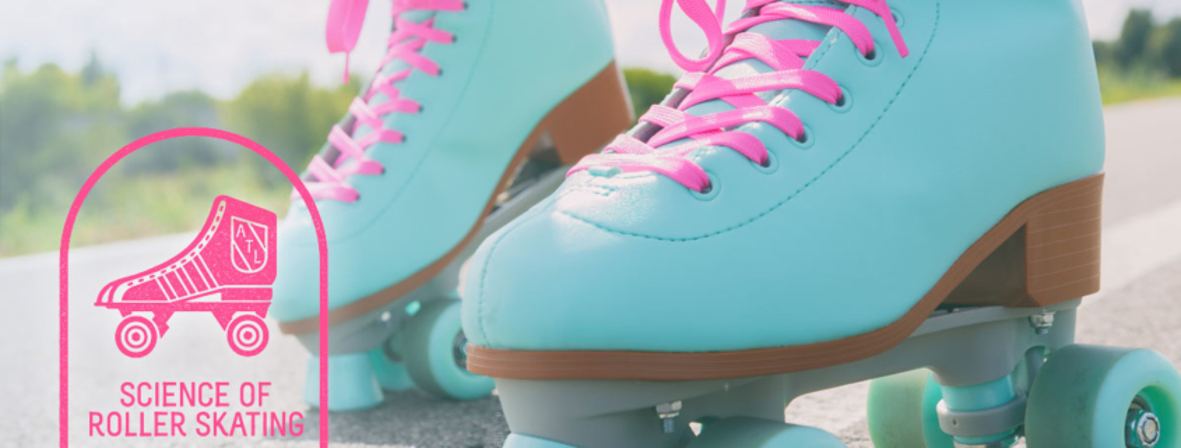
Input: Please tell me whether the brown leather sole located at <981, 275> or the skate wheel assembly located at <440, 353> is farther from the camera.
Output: The skate wheel assembly, it's more distant.
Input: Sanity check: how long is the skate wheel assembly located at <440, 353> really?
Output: It comes to about 0.053 metres.
